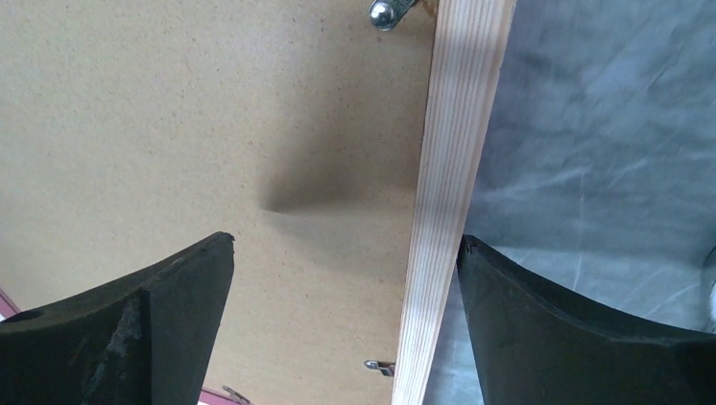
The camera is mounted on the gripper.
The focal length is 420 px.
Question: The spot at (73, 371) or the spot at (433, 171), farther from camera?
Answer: spot at (433, 171)

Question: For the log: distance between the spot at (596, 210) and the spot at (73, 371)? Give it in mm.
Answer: 138

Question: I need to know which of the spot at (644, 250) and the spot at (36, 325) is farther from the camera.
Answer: spot at (644, 250)

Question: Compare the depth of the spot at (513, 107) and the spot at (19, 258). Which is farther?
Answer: spot at (19, 258)

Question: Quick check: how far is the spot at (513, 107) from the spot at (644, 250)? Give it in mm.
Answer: 67

